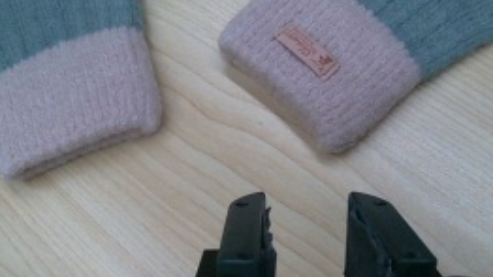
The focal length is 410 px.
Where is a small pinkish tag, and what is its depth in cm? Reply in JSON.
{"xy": [294, 38], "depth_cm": 17.5}
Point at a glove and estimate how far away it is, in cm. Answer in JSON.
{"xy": [42, 29], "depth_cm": 19.6}
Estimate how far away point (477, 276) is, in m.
0.165
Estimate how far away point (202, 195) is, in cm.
18.4
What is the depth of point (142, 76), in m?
0.185
